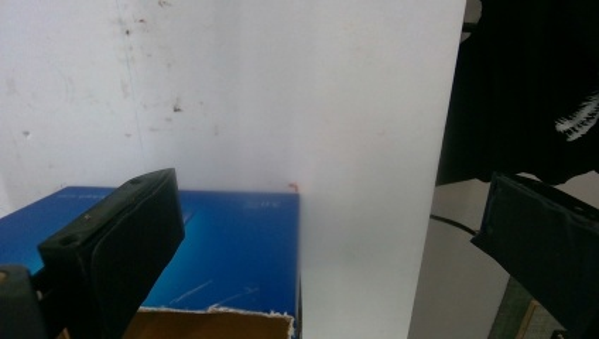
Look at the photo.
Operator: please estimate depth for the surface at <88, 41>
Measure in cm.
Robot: 27.1 cm.
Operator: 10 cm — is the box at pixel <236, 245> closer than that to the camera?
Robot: No.
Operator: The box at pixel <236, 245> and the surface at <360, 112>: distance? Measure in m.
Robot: 0.165 m.
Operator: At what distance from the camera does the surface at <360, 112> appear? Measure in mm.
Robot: 291 mm.
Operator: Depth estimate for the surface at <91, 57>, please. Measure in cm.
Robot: 27.5 cm.
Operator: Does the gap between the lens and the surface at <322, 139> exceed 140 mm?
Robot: Yes.
